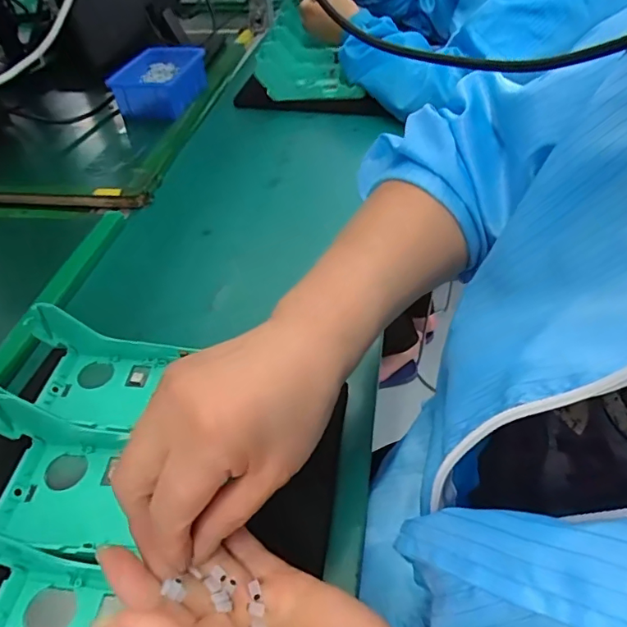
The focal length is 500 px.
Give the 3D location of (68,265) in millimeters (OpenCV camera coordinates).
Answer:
(-232, -46, 471)

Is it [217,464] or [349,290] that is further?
[349,290]

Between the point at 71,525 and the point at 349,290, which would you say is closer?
the point at 349,290

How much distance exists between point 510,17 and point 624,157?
517 mm

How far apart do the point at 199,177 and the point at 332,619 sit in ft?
1.740

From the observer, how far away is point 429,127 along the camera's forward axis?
312 mm

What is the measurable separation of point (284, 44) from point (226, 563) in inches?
30.06

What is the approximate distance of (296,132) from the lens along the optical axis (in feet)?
2.237

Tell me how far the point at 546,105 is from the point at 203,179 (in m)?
0.451

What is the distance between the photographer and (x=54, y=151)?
0.730m

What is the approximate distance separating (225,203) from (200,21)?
2.092 feet

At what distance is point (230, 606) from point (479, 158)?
0.278 metres

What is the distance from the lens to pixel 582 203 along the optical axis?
8.54 inches

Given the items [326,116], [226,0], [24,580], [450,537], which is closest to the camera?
[450,537]

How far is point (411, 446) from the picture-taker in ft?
1.158

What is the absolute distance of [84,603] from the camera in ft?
0.902

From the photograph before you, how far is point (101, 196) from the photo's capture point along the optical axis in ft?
1.843

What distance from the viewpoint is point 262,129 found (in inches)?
27.23

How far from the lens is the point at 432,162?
305 millimetres

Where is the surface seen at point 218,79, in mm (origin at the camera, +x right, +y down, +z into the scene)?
(-152, -376, 797)

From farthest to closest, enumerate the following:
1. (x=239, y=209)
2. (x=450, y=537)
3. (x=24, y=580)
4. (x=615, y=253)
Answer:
(x=239, y=209), (x=24, y=580), (x=615, y=253), (x=450, y=537)

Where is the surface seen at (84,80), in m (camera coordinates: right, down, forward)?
(-0.363, -0.370, 0.787)
